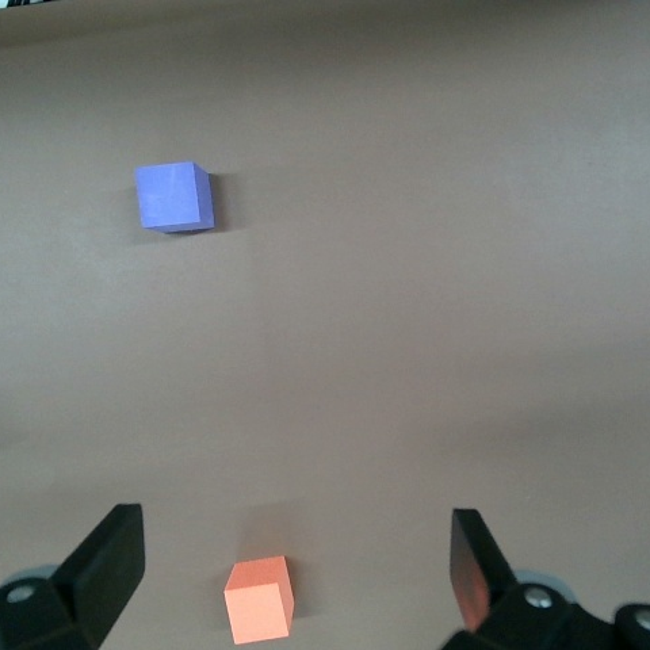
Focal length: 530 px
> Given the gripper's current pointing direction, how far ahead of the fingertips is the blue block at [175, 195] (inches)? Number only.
14.8
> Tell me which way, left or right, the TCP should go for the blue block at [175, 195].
left
